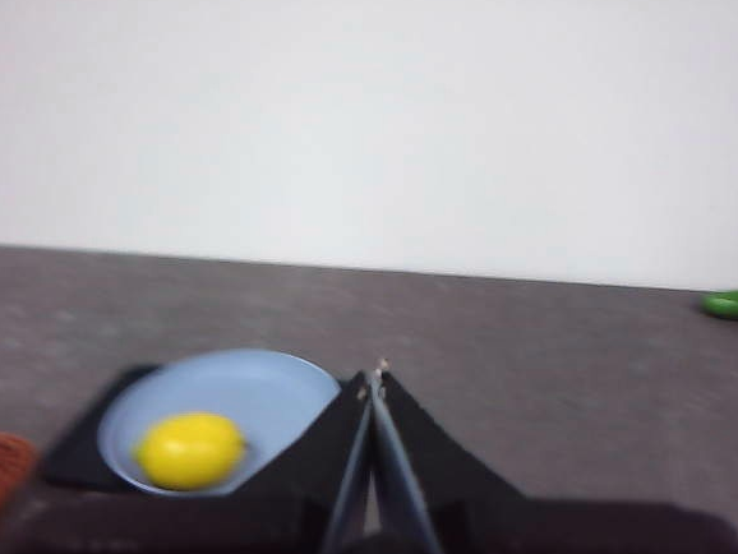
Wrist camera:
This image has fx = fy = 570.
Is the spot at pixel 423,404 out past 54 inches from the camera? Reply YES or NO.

NO.

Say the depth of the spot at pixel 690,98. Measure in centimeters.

Approx. 70.0 centimeters.

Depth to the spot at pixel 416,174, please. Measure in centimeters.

Approx. 78.0 centimeters.

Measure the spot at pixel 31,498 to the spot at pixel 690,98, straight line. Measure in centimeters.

Approx. 80.0 centimeters.

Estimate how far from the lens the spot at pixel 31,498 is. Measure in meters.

Approx. 0.455 meters.

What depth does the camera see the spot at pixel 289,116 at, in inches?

Approx. 30.3 inches.

